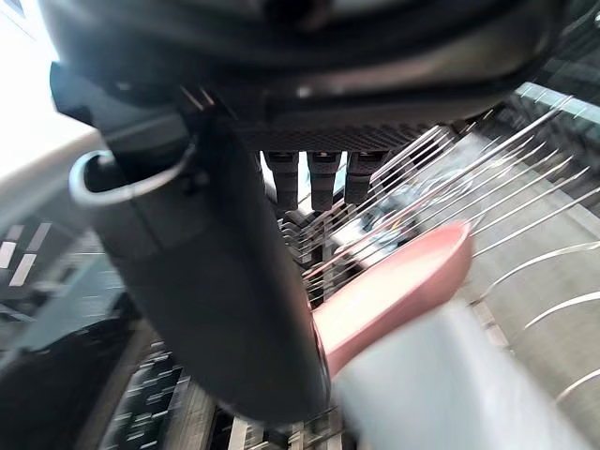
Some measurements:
1. At what distance from the camera does point (229, 401) appear?
7.2 centimetres from the camera.
2. Is point (325, 76) further back in the scene than point (482, 408)? Answer yes or no.
no
3. Distance from camera: which is greater, point (248, 392) or point (232, 220)?
Point (248, 392).
4. Is point (83, 36) nearer to the camera than point (251, 313), or the other way round?
The closer one is point (83, 36).
5. Tell me how far it is between point (83, 36) and point (248, 392).
Around 7.6 centimetres, point to point.
